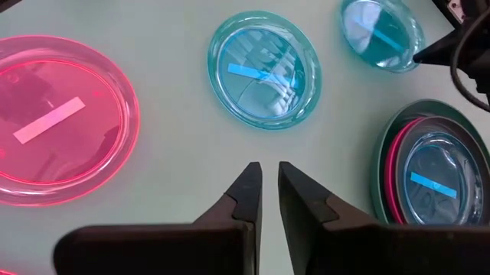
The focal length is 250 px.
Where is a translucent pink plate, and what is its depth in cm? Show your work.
Pixel: (70, 110)
Endpoints: (69, 40), (69, 199)
Size in the image = 199 - 40 = 159 px
Real size ≈ 16.4 cm
Distance from the camera = focal length · real size / size in the image = 250 · 16.4 / 159 = 25.8 cm
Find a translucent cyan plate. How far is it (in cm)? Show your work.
Pixel: (264, 69)
Endpoints: (220, 26), (308, 114)
Size in the image = √((308 - 220)² + (114 - 26)²) = 124 px
Real size ≈ 16.7 cm
Distance from the camera = focal length · real size / size in the image = 250 · 16.7 / 124 = 33.7 cm
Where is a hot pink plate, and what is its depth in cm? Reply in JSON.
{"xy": [390, 193], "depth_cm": 32.9}
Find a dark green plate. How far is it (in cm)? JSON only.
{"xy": [426, 107], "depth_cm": 37.5}
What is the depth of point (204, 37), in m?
0.32
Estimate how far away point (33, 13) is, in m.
0.26
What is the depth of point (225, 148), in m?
0.30
